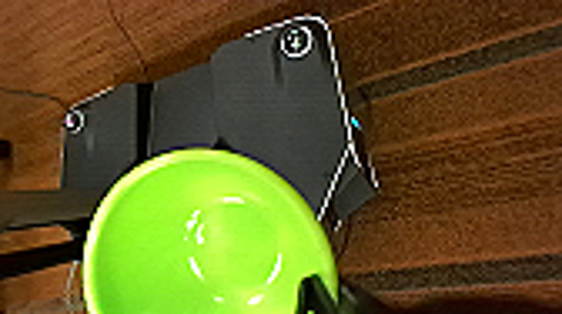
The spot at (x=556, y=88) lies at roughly 593mm from the camera.
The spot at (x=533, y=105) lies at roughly 605mm from the camera.
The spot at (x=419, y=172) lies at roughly 664mm from the camera.
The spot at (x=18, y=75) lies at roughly 1242mm from the camera.
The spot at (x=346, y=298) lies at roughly 123mm from the camera.
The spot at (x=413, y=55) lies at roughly 683mm from the camera.
